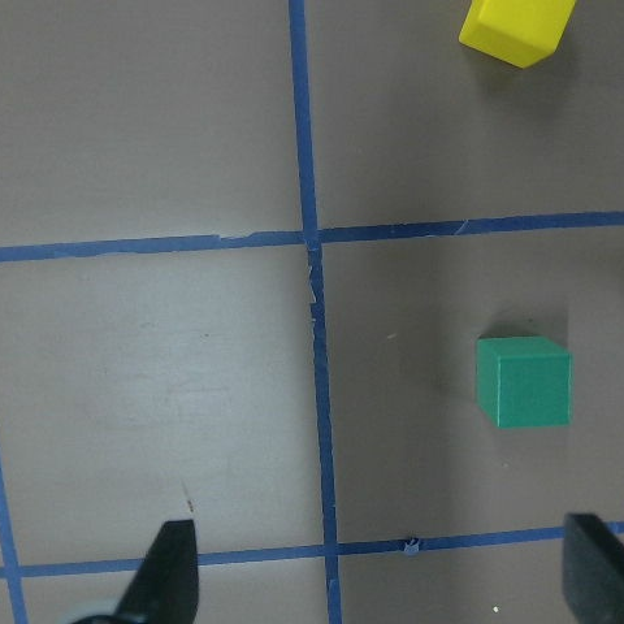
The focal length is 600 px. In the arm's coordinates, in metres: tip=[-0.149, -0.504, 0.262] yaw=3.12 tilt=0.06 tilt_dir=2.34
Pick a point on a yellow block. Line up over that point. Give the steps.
Yellow block: at (516, 31)
Where the gripper would land: (332, 335)
Error right in the image ≈ 0.107 m
Error up in the image ≈ 0.186 m
Image right, in the arm's axes = (cos(yaw), sin(yaw)) = (cos(3.12), sin(3.12)) = (-1.000, 0.022)
Image up, in the arm's axes = (-sin(yaw), cos(yaw)) = (-0.022, -1.000)
Move = error right · image right + error up · image up = 0.107 · (-1.000, 0.022) + 0.186 · (-0.022, -1.000) = (-0.111, -0.184) m
Goal = tip + move = (-0.149, -0.504) + (-0.111, -0.184) = (-0.260, -0.688) m
Distance to move = √((-0.111)² + (-0.184)²) = 0.215 m
Lined up before the move (within 0.02 m)? 0.215 ≥ 0.02, so no
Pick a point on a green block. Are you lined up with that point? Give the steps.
Green block: at (525, 371)
Where the gripper would land: (332, 335)
Error right in the image ≈ 0.121 m
Error up in the image ≈ -0.017 m
Image right, in the arm's axes = (cos(yaw), sin(yaw)) = (cos(3.12), sin(3.12)) = (-1.000, 0.022)
Image up, in the arm's axes = (-sin(yaw), cos(yaw)) = (-0.022, -1.000)
Move = error right · image right + error up · image up = 0.121 · (-1.000, 0.022) + (-0.017) · (-0.022, -1.000) = (-0.121, 0.020) m
Goal = tip + move = (-0.149, -0.504) + (-0.121, 0.020) = (-0.270, -0.484) m
Distance to move = √((-0.121)² + 0.020²) = 0.123 m
Lined up (within 0.02 m)? 0.123 ≥ 0.02, so no
